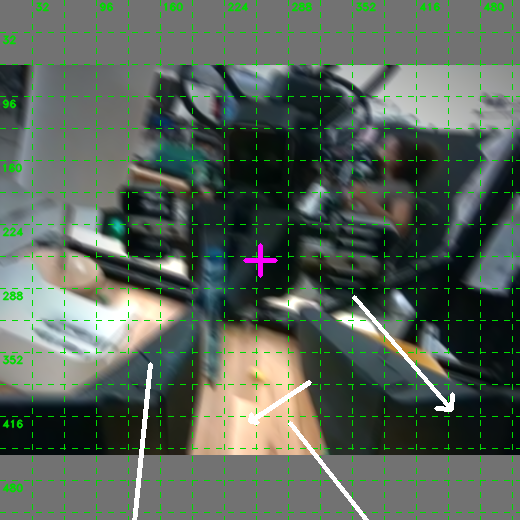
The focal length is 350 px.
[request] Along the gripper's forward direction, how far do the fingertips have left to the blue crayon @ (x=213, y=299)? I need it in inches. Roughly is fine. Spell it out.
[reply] Two inches.
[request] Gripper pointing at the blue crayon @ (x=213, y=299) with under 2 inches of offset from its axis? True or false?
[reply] True.
